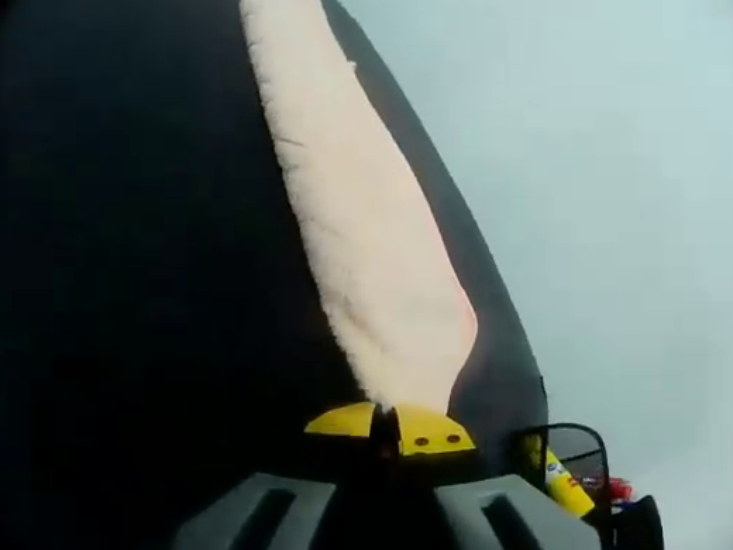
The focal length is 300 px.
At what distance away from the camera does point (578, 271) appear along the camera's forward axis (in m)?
0.417

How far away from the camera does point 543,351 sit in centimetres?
46.0

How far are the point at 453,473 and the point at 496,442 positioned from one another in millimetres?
195

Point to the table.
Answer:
(110, 282)

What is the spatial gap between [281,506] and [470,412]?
0.582 feet

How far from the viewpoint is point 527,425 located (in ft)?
0.977

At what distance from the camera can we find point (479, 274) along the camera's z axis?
1.215 feet

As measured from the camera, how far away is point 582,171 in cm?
39.3

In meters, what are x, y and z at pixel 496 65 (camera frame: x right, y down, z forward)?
(0.254, -0.424, 0.447)

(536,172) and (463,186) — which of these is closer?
(536,172)

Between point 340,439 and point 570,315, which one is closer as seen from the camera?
point 340,439

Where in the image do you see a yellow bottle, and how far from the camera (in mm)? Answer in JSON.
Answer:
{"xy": [563, 481], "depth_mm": 172}

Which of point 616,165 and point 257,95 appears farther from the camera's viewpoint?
point 616,165

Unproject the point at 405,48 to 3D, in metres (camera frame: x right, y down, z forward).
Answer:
(0.080, -0.534, 0.550)

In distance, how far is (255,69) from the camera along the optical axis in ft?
0.478

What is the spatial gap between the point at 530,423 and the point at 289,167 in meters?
0.393

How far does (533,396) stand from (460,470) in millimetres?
398

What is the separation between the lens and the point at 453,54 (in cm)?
49.2

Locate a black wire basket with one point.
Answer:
(594, 471)

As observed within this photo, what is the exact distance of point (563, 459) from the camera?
8.87 inches
